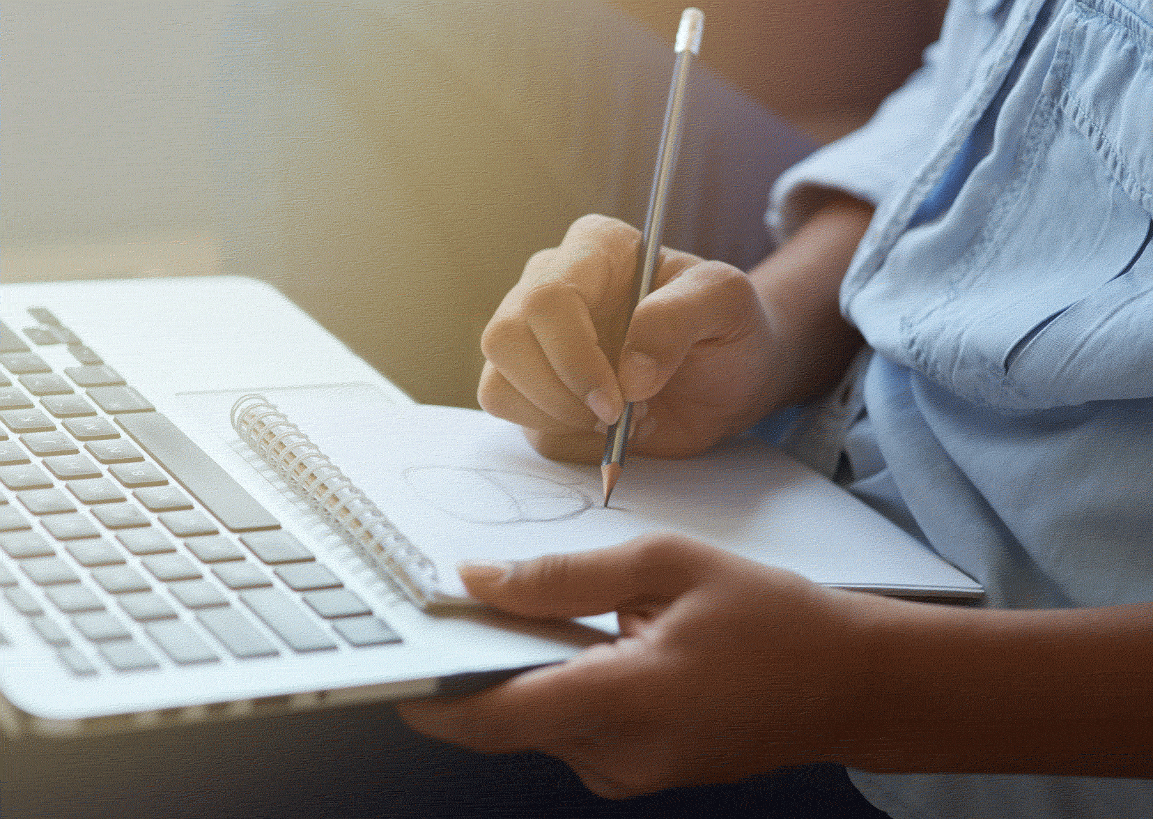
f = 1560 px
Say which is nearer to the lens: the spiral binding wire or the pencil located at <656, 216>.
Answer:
The spiral binding wire.
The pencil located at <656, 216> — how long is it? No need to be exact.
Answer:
0.18 metres.
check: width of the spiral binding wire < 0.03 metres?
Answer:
Yes.
